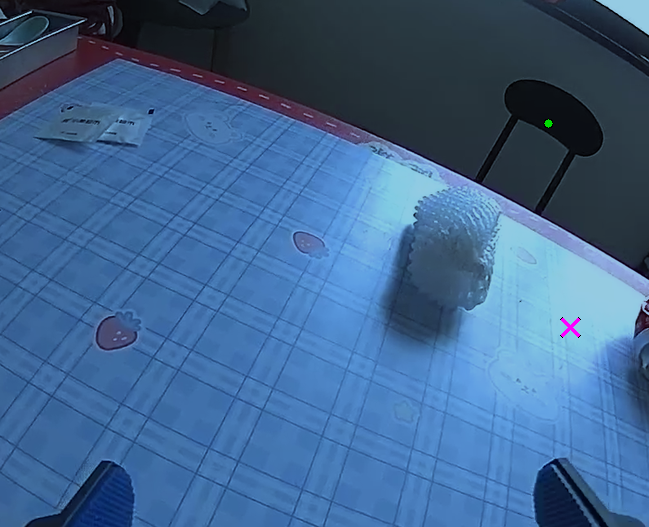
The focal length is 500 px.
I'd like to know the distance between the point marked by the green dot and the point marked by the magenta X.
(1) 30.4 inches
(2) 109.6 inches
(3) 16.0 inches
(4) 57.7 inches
(1) 30.4 inches
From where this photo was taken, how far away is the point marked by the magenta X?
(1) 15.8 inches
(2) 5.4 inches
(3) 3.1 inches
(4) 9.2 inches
(1) 15.8 inches
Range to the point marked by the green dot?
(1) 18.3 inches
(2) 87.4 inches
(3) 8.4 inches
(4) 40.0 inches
(4) 40.0 inches
